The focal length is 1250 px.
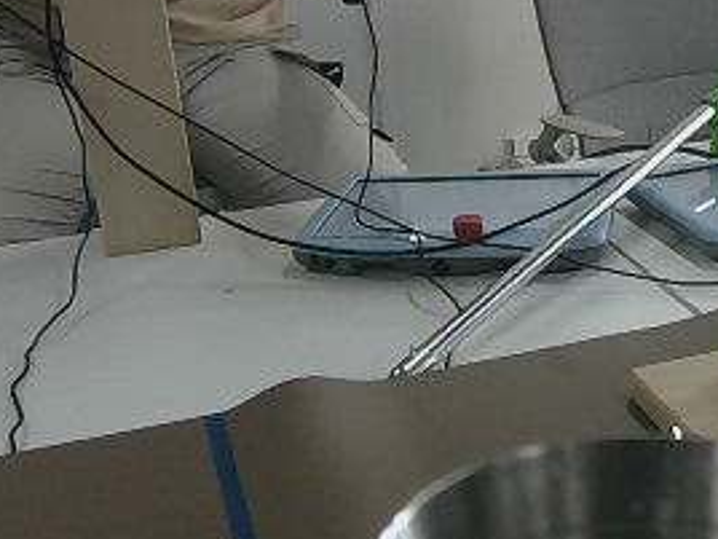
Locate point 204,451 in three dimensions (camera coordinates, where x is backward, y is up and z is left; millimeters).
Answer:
(-661, -94, 78)

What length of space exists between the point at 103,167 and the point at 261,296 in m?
0.229

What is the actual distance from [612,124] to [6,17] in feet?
3.498

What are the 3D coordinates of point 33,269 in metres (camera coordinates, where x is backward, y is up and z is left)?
(-1.278, 0.000, 0.314)

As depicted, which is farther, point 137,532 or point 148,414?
point 148,414

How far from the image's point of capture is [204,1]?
65.46 inches

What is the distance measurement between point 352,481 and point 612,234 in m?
0.650

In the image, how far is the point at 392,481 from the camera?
609 millimetres

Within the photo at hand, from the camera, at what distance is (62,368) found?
104.6 cm

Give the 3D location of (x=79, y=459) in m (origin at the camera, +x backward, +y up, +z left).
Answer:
(-0.667, -0.098, 0.142)

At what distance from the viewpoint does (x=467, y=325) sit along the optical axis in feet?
3.208

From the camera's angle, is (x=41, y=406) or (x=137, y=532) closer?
(x=137, y=532)

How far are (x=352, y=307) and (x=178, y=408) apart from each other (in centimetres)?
21.1

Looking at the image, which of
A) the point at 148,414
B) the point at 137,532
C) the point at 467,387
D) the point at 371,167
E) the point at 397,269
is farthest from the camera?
the point at 371,167

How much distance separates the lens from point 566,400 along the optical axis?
0.665 metres

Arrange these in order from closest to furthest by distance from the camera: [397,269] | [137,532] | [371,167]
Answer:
1. [137,532]
2. [397,269]
3. [371,167]

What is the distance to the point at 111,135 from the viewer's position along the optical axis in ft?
4.097

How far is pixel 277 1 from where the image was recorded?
1.722 m

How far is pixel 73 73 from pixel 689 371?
0.767m

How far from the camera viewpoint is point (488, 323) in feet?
3.391

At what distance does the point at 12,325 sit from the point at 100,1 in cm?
31.4

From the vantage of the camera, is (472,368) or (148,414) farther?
(148,414)

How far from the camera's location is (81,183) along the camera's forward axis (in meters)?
1.491
